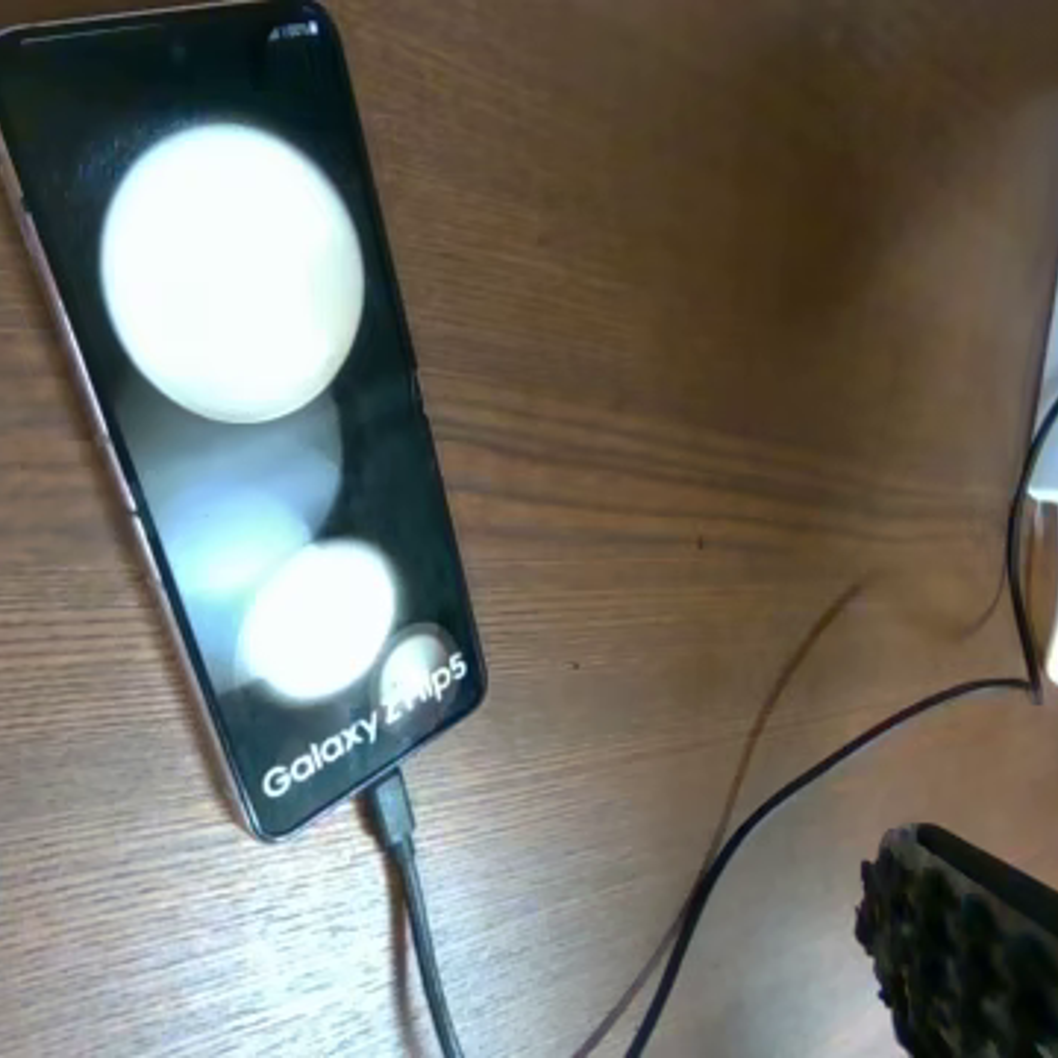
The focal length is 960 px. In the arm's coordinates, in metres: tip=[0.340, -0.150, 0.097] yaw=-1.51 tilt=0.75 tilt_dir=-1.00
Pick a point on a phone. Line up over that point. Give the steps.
Phone: pixel (171, 116)
Where the gripper would land: (67, 651)
Gap right in the picture ≈ 0.018 m
Gap up in the picture ≈ 0.099 m
Picture right, in the arm's axes = (cos(yaw), sin(yaw)) = (cos(-1.51), sin(-1.51)) = (0.061, -0.998)
Picture up, in the arm's axes = (-sin(yaw), cos(yaw)) = (0.998, 0.061)
Move = gap right × picture right + gap up × picture up = 0.018 × (0.061, -0.998) + 0.099 × (0.998, 0.061) = (0.100, -0.012) m
Target = tip + move = (0.340, -0.150) + (0.100, -0.012) = (0.440, -0.162) m
Length of the move = √(0.100² + (-0.012)²) = 0.101 m
Lined up before the move (within 0.02 m)? 0.101 ≥ 0.02, so no
